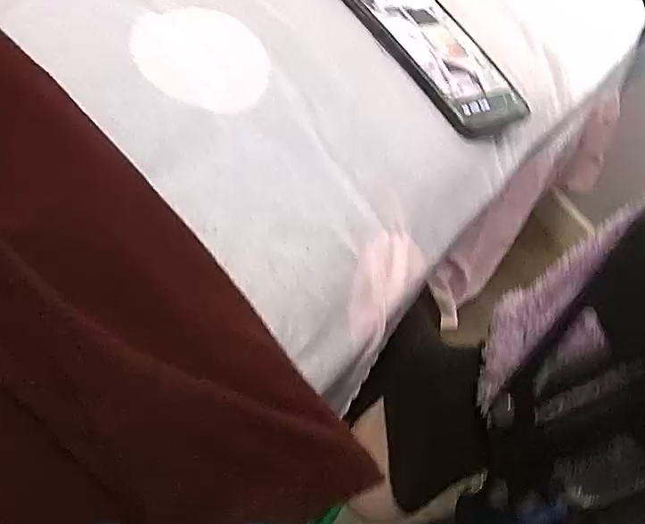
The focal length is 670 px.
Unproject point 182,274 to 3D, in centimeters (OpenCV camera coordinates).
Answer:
(-4.5, 0.4, 21.2)

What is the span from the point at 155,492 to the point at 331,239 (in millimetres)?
128

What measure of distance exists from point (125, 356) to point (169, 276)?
0.106ft

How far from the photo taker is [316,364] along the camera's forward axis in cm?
24.6

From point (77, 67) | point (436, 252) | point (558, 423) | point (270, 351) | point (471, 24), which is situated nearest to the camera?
point (558, 423)

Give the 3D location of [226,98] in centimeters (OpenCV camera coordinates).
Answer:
(-4.0, -7.3, 28.5)

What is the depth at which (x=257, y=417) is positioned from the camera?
0.656 ft

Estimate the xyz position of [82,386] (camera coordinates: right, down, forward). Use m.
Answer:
(-0.069, 0.035, 0.181)

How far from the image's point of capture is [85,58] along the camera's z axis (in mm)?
265

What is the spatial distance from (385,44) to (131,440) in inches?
10.49

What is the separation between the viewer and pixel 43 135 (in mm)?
221

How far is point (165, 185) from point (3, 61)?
0.084m

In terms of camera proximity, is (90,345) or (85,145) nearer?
(90,345)

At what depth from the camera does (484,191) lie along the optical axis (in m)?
0.358

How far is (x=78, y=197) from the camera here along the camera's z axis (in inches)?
8.39

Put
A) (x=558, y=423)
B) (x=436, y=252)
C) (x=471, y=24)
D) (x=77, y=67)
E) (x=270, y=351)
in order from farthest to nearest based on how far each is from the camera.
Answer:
(x=471, y=24)
(x=436, y=252)
(x=77, y=67)
(x=270, y=351)
(x=558, y=423)

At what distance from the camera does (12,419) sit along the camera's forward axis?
17.1cm

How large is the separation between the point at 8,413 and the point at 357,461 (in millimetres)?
114

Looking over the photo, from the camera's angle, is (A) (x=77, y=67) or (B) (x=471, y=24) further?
(B) (x=471, y=24)

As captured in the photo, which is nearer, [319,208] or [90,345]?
[90,345]

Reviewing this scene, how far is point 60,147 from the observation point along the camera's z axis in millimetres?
221

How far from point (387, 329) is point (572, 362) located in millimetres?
122

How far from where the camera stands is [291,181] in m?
0.275
